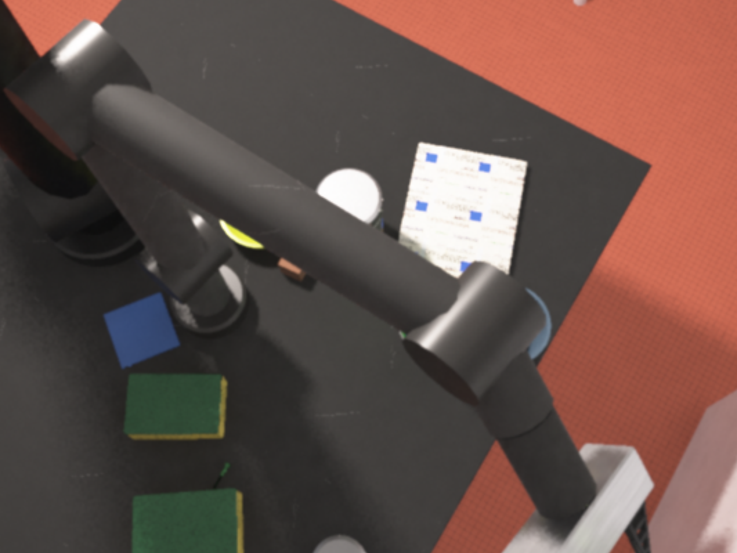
Input: If I'm looking through this camera, how far away is the sponge at [176, 405]? No need to be exact.
Output: Approximately 100 cm.
Input: Please estimate how far the tile at [141, 331] lies from the sponge at [176, 405]. No need to be exact.
Output: Approximately 11 cm.
Input: Estimate how far from the lens the tile at [141, 331] is. No need to be exact.
Output: Approximately 107 cm.
Input: Looking at this photo, what's the depth of the spot at [163, 379]? No need to be exact.
Output: Approximately 101 cm.
Input: The spot at [163, 379] is how far from the spot at [560, 82]? No need to be exact.
Output: Approximately 130 cm.
Input: What's the range from the camera to the spot at [235, 35]? No need to be exact.
Output: Approximately 120 cm.
Input: How far off is the spot at [667, 523] from whoever took this picture? No need to be exact.
Output: Approximately 155 cm.
